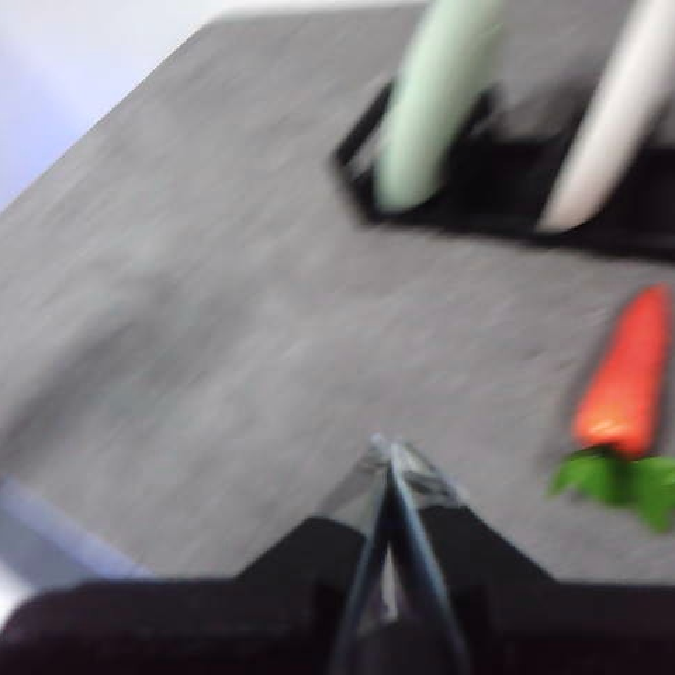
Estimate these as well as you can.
Q1. Based on this wrist cam shot, is the carrot located at <623, 371> left of where the TCP is now?
A1. No.

Q2. What forward advance puts the fingertips level with the carrot located at <623, 371> (m)?
A2. 0.230 m from the fingertips.

